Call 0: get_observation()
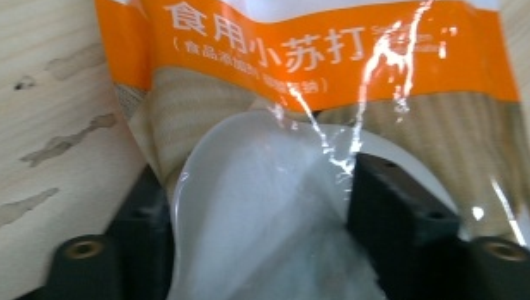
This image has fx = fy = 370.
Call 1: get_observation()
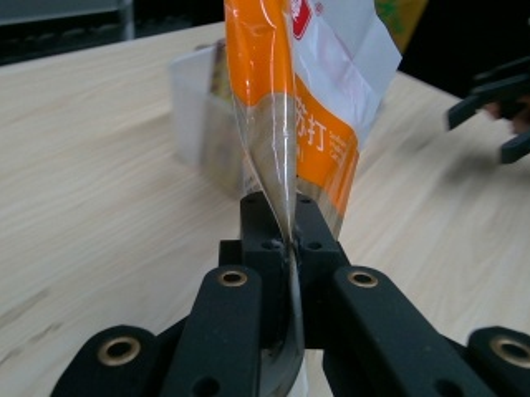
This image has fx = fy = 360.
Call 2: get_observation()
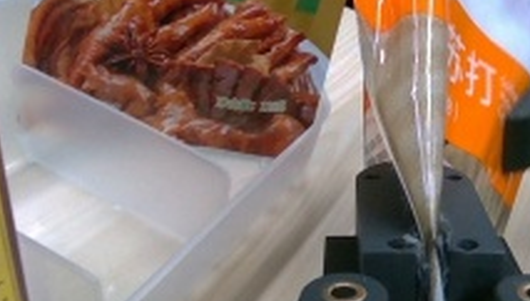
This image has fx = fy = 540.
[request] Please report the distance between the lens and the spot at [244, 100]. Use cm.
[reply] 32.1 centimetres.
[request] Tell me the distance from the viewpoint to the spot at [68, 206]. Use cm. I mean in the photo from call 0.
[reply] 10.0 centimetres.
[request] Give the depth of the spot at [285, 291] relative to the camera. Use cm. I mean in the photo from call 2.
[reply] 27.4 centimetres.
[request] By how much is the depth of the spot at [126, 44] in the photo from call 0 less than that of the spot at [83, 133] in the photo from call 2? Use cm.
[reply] 19.6 centimetres.
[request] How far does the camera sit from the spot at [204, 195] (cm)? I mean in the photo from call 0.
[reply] 7.9 centimetres.
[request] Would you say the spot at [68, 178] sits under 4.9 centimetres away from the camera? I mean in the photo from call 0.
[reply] No.
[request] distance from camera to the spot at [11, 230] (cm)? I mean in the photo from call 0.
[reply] 9.3 centimetres.
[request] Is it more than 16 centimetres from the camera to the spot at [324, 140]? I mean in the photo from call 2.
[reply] Yes.
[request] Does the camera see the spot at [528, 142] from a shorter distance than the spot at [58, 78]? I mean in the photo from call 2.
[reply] Yes.
